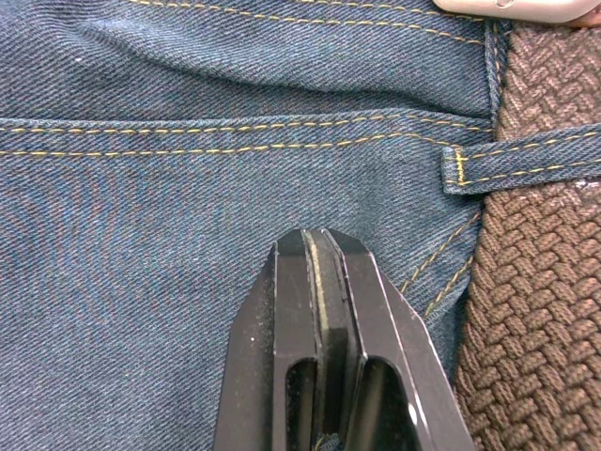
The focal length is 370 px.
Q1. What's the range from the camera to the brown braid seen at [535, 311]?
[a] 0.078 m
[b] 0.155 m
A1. [a] 0.078 m

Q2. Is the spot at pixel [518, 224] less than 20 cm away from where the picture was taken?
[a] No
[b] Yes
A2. [b] Yes

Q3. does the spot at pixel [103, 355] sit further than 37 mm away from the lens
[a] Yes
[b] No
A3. [a] Yes

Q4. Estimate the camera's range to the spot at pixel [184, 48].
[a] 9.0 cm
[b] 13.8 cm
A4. [a] 9.0 cm

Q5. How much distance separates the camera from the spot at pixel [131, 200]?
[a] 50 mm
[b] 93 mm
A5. [b] 93 mm

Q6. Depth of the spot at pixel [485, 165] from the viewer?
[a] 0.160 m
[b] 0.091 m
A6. [b] 0.091 m

